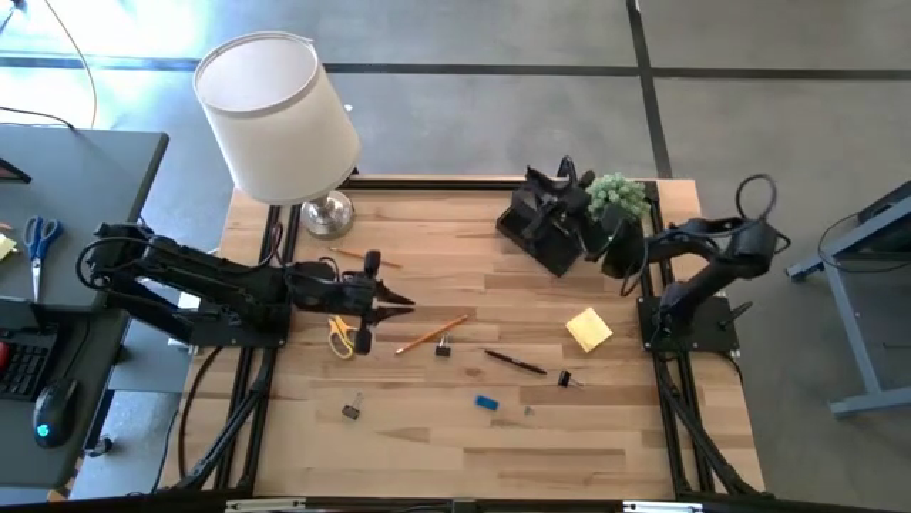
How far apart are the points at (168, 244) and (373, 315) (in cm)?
34.6
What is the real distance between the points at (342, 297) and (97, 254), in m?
0.379
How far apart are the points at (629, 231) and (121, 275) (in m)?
0.843
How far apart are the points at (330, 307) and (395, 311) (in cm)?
11.5
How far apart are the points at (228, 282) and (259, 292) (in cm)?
5.1
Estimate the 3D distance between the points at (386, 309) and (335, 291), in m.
0.098
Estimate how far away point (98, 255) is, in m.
0.701
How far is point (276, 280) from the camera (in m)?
0.794
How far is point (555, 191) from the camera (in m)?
0.912
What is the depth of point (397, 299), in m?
0.848
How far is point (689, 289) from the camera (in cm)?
84.5
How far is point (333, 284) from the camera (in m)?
0.821
